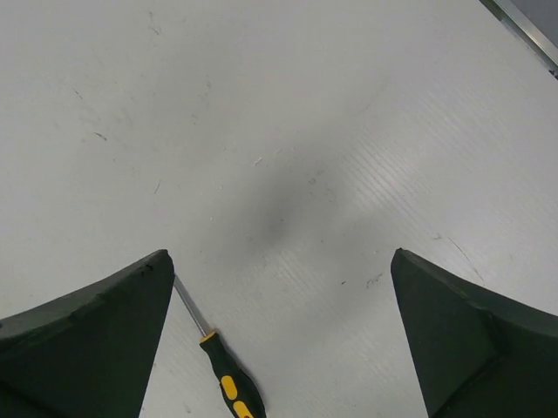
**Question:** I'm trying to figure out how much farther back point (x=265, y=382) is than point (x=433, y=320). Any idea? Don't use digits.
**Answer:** two hundred seven millimetres

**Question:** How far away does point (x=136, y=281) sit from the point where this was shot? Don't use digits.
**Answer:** one hundred fifteen millimetres

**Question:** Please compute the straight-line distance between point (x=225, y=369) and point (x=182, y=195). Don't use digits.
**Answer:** one hundred forty-seven millimetres

